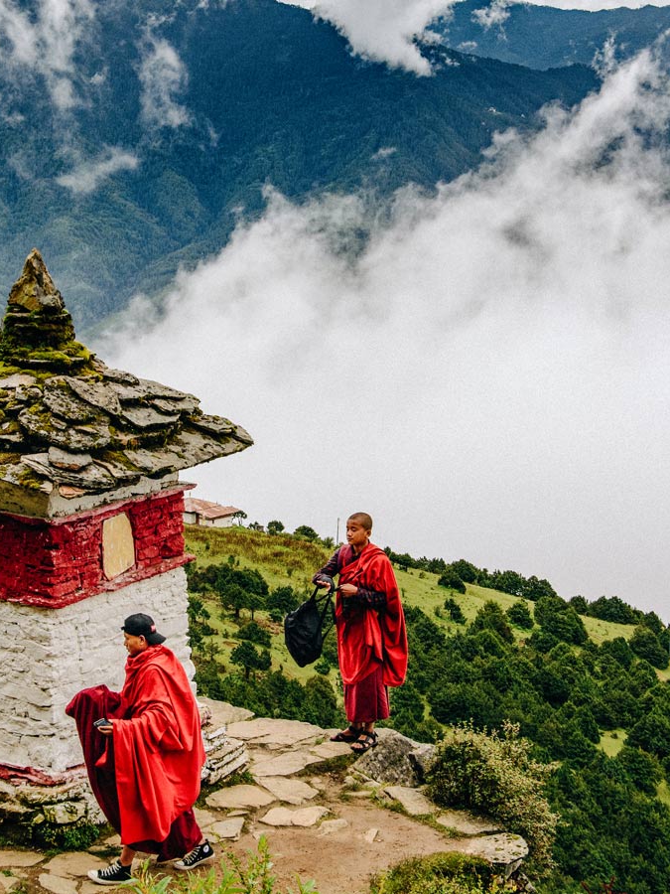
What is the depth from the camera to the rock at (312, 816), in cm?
808.6
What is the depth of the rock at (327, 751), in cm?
928.1
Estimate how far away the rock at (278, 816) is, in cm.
805.5
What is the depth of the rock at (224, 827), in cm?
780.1
